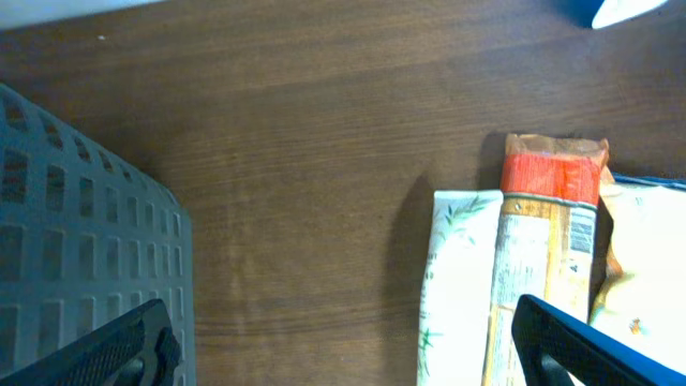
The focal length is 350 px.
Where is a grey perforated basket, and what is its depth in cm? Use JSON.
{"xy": [97, 256], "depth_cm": 21.3}
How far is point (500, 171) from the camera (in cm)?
35.6
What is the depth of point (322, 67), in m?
0.405
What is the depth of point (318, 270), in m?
0.354
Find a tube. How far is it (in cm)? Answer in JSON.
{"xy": [458, 277], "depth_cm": 29.7}
